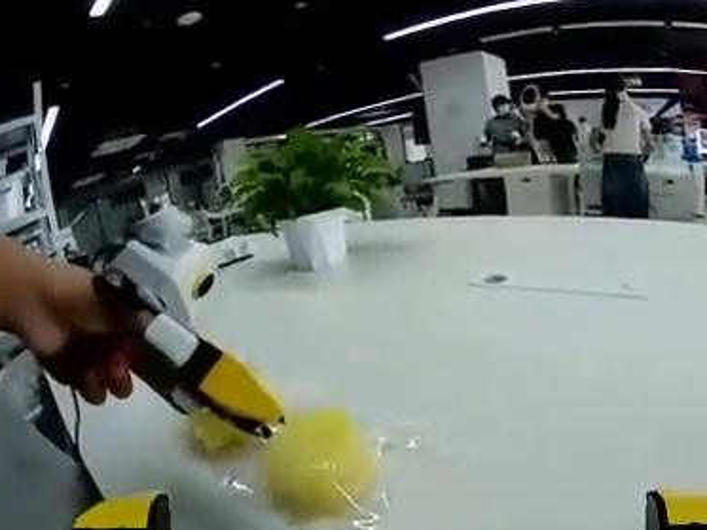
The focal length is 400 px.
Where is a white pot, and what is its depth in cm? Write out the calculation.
Location: (315, 237)
Endpoints: (289, 248), (346, 234)
Size in the image = sqrt((346 - 289)^2 + (248 - 234)^2) = 59 px
Physical size: about 13.6 cm
Depth = focal length * physical size / size in the image = 400 * 13.6 / 59 = 92.2 cm
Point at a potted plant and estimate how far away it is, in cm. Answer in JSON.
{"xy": [298, 188], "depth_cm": 79.3}
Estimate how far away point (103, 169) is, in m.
4.327
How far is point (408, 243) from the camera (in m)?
1.056
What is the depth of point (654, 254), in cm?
69.3
